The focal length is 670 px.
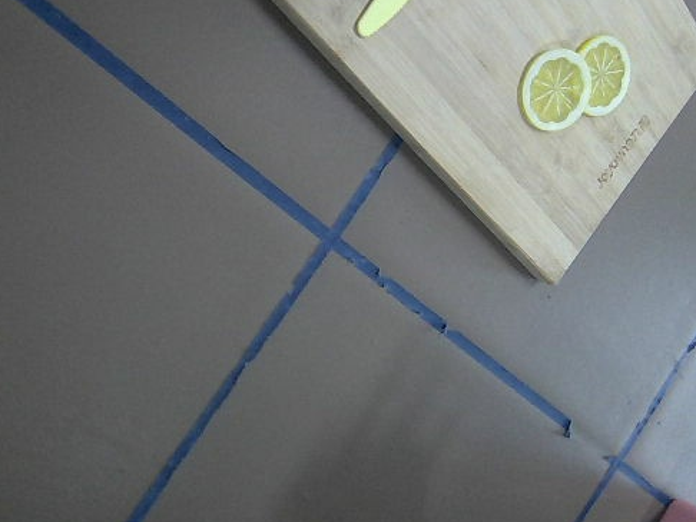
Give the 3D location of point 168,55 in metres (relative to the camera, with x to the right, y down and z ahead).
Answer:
(-0.104, -0.120, 0.379)

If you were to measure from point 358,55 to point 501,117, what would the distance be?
0.406ft

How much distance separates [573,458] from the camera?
0.624 m

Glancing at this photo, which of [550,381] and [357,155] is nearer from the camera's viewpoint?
[357,155]

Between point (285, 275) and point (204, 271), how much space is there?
0.057 metres

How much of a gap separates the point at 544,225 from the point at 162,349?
0.992ft

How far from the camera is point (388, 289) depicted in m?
0.489

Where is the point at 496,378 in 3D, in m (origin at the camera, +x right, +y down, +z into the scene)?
(0.121, 0.096, 0.558)

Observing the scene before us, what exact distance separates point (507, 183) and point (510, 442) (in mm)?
230

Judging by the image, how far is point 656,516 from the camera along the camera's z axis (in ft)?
2.302

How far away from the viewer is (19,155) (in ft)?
1.166

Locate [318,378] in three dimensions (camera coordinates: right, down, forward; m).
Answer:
(-0.021, 0.084, 0.478)

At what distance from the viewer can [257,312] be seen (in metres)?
0.444

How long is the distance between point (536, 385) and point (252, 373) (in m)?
0.260

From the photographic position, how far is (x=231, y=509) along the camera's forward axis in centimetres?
47.0

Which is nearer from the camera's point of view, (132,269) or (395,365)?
(132,269)

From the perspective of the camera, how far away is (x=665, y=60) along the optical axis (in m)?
0.544

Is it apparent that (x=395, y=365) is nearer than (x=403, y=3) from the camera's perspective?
No

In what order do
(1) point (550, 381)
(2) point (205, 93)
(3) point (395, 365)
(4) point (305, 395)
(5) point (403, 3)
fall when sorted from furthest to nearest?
(1) point (550, 381)
(3) point (395, 365)
(4) point (305, 395)
(5) point (403, 3)
(2) point (205, 93)

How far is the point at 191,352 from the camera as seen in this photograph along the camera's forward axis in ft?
1.407

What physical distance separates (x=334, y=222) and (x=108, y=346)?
0.548 feet

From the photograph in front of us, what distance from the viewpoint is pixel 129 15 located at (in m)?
0.364

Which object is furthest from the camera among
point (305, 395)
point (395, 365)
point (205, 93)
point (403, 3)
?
point (395, 365)
